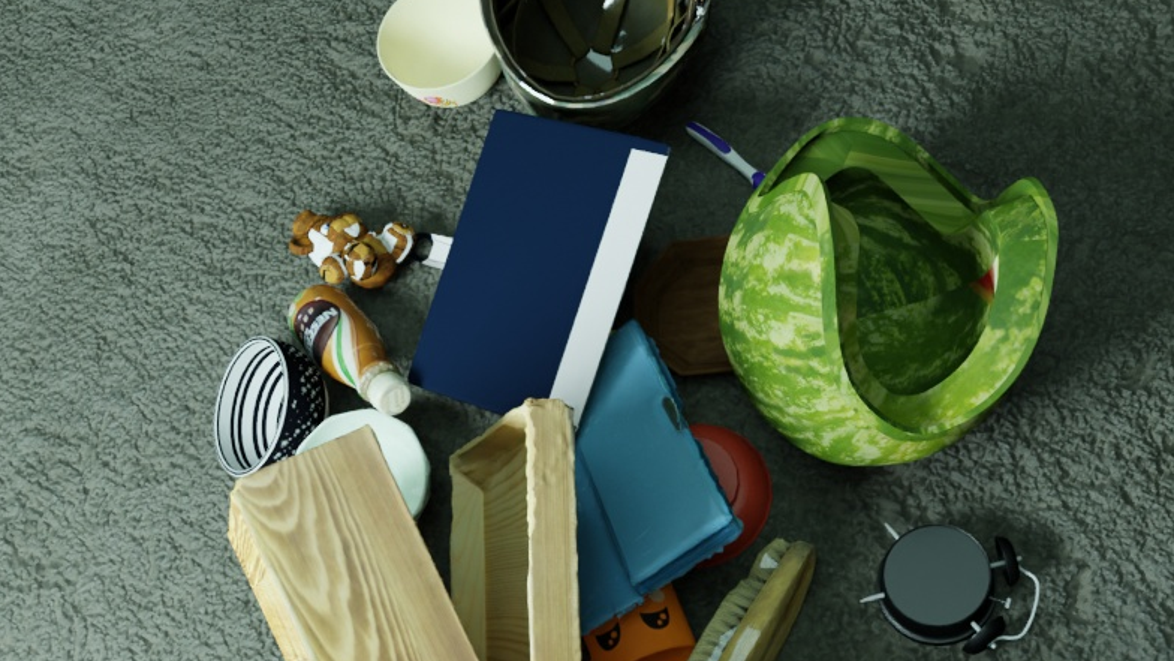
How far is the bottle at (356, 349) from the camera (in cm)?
116.1
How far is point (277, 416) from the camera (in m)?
1.142
